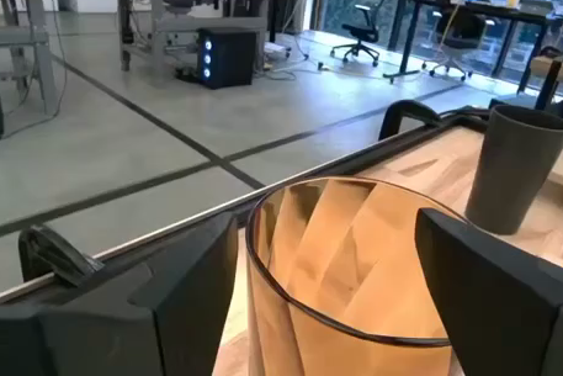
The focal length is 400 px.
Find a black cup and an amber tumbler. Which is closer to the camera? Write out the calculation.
Black cup: pixel (526, 136), depth ~ 38.7 cm
Amber tumbler: pixel (362, 287), depth ~ 17.0 cm
Comparison: 17.0 < 38.7
Closer: amber tumbler
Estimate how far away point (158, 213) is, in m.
1.831
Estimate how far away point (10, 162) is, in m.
2.099
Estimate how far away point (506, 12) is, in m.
3.671
